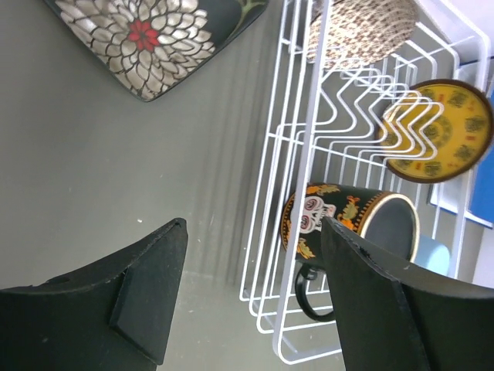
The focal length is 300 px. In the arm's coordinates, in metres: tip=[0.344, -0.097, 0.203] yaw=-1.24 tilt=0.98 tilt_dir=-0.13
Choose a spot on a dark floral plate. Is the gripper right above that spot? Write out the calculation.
Dark floral plate: at (151, 42)
Going straight down, the gripper lands at: (153, 200)
Offset right in the picture ≈ -0.006 m
Offset up in the picture ≈ 0.150 m
Picture right, in the arm's axes = (cos(yaw), sin(yaw)) = (cos(-1.24), sin(-1.24)) = (0.325, -0.946)
Picture up, in the arm's axes = (-sin(yaw), cos(yaw)) = (0.946, 0.325)
Move = offset right × picture right + offset up × picture up = -0.006 × (0.325, -0.946) + 0.150 × (0.946, 0.325) = (0.140, 0.054) m
Goal = tip + move = (0.344, -0.097) + (0.140, 0.054) = (0.484, -0.043) m
Length of the move = √(0.140² + 0.054²) = 0.150 m
Lined up (within 0.02 m)? 0.150 ≥ 0.02, so no
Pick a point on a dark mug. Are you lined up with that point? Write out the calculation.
Dark mug: at (383, 216)
Going straight down, the gripper lands at: (153, 200)
Offset right in the picture ≈ 0.179 m
Offset up in the picture ≈ -0.015 m
Picture right, in the arm's axes = (cos(yaw), sin(yaw)) = (cos(-1.24), sin(-1.24)) = (0.325, -0.946)
Picture up, in the arm's axes = (-sin(yaw), cos(yaw)) = (0.946, 0.325)
Move = offset right × picture right + offset up × picture up = 0.179 × (0.325, -0.946) + (-0.015) × (0.946, 0.325) = (0.044, -0.174) m
Goal = tip + move = (0.344, -0.097) + (0.044, -0.174) = (0.388, -0.271) m
Length of the move = √(0.044² + (-0.174)²) = 0.179 m
Lined up (within 0.02 m)? 0.179 ≥ 0.02, so no
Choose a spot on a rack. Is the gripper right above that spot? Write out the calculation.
Rack: at (319, 139)
Going straight down, the gripper lands at: (153, 200)
Offset right in the picture ≈ 0.221 m
Offset up in the picture ≈ 0.074 m
Picture right, in the arm's axes = (cos(yaw), sin(yaw)) = (cos(-1.24), sin(-1.24)) = (0.325, -0.946)
Picture up, in the arm's axes = (-sin(yaw), cos(yaw)) = (0.946, 0.325)
Move = offset right × picture right + offset up × picture up = 0.221 × (0.325, -0.946) + 0.074 × (0.946, 0.325) = (0.142, -0.185) m
Goal = tip + move = (0.344, -0.097) + (0.142, -0.185) = (0.486, -0.282) m
Length of the move = √(0.142² + (-0.185)²) = 0.233 m
Lined up (within 0.02 m)? 0.233 ≥ 0.02, so no
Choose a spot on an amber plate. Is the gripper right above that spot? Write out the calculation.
Amber plate: at (460, 134)
Going straight down, the gripper lands at: (153, 200)
Offset right in the picture ≈ 0.382 m
Offset up in the picture ≈ 0.081 m
Picture right, in the arm's axes = (cos(yaw), sin(yaw)) = (cos(-1.24), sin(-1.24)) = (0.325, -0.946)
Picture up, in the arm's axes = (-sin(yaw), cos(yaw)) = (0.946, 0.325)
Move = offset right × picture right + offset up × picture up = 0.382 × (0.325, -0.946) + 0.081 × (0.946, 0.325) = (0.201, -0.335) m
Goal = tip + move = (0.344, -0.097) + (0.201, -0.335) = (0.545, -0.432) m
Length of the move = √(0.201² + (-0.335)²) = 0.391 m
Lined up (within 0.02 m)? 0.391 ≥ 0.02, so no
